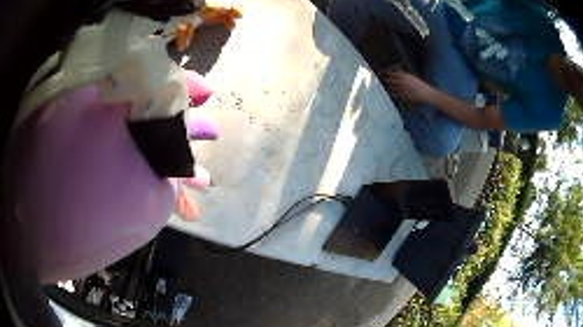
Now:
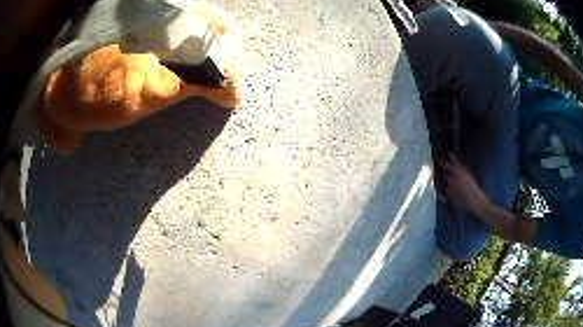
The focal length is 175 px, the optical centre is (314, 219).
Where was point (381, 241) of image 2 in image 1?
[343, 117]
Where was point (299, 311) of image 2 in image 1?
[295, 166]
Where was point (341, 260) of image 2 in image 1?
[314, 124]
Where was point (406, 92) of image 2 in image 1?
[326, 28]
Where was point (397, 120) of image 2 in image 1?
[325, 43]
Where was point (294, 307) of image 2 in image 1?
[290, 159]
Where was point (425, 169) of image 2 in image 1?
[363, 69]
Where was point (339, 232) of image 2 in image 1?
[305, 103]
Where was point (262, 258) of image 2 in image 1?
[263, 113]
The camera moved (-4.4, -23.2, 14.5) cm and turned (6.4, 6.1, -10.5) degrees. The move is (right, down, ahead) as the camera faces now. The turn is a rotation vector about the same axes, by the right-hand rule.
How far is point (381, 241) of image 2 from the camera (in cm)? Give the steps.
Match in image 1: (343, 117)
Lens distortion: too large to triangulate
Estimated depth ≈ 28.3 cm
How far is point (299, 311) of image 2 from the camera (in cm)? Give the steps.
Match in image 1: (295, 166)
Lens distortion: too large to triangulate
Estimated depth ≈ 25.5 cm
